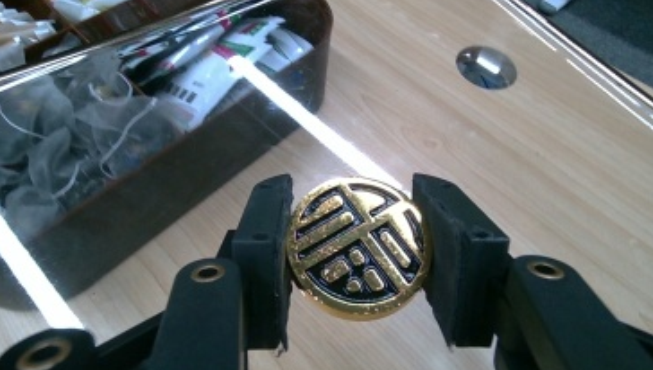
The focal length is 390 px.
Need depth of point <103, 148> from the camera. 19.7 cm
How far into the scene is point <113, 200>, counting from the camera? 18.0 cm
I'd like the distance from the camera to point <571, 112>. 30.3 cm
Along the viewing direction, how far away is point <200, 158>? 21.1 cm
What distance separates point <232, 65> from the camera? 23.3 cm
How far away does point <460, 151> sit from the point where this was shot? 27.6 cm
